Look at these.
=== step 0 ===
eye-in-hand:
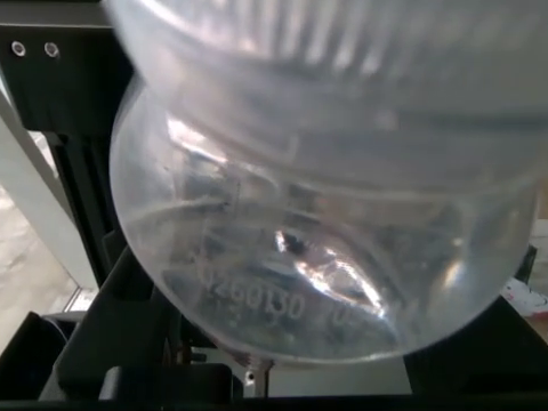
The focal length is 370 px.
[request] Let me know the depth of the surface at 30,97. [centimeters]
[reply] 21.7 centimetres
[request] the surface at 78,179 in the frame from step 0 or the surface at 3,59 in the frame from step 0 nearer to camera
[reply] the surface at 3,59 in the frame from step 0
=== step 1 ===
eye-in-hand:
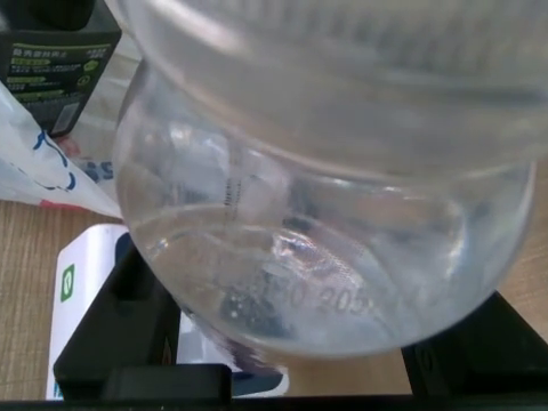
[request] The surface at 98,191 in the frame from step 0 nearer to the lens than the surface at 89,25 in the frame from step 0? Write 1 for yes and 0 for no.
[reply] 0
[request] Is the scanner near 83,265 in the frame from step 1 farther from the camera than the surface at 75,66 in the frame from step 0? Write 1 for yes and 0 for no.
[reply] 0
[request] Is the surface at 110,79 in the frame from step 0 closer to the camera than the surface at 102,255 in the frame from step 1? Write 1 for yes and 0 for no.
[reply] 0
